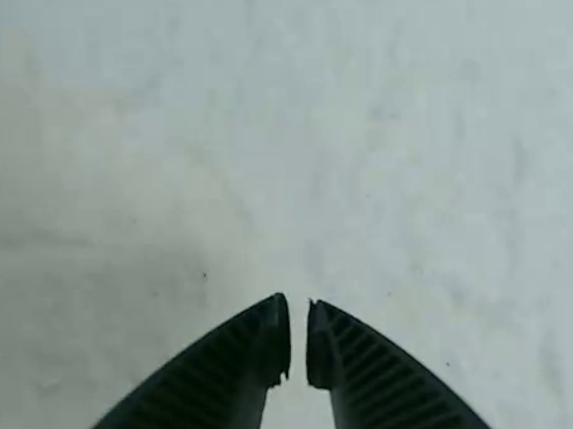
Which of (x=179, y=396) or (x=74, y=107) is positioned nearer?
(x=179, y=396)

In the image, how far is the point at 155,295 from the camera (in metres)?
0.183

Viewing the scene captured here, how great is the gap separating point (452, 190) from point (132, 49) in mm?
118

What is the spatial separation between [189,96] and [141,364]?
0.291 ft

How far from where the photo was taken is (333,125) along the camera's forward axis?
0.192 meters

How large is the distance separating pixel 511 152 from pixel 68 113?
149 millimetres

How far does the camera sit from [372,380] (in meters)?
0.106

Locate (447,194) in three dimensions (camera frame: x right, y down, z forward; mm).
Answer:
(53, -7, 185)

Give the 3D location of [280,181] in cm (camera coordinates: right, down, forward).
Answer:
(-0.2, -1.1, 18.9)

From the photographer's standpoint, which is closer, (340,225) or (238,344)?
(238,344)

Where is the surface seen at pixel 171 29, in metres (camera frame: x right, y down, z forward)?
(-0.039, -0.063, 0.202)

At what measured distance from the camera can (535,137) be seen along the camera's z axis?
187mm

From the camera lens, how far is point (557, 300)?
0.576 ft

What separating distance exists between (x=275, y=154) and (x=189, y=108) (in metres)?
0.033

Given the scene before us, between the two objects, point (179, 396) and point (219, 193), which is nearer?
point (179, 396)

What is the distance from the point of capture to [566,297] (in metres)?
0.175

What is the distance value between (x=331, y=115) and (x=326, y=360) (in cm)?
9.7

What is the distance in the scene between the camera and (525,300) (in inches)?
6.93

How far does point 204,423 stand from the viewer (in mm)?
95

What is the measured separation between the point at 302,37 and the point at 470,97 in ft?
0.202

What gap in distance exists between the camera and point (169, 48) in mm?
200
